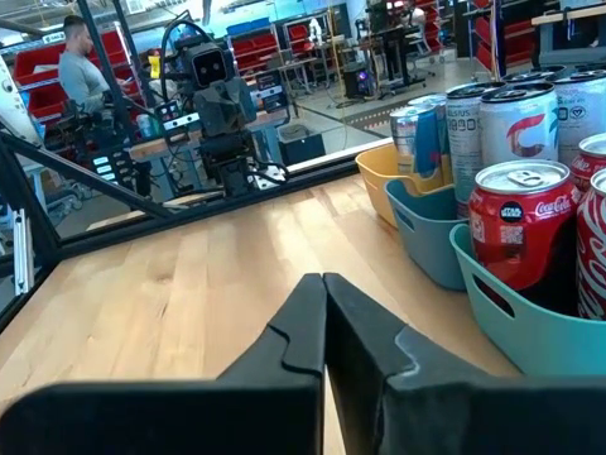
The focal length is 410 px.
Of pixel [212, 84] and pixel [599, 180], the shallower in depth is pixel [599, 180].
The estimated depth of pixel [73, 277] from the camera is 68 centimetres.
The range from the camera to pixel [30, 292] is 67 centimetres.
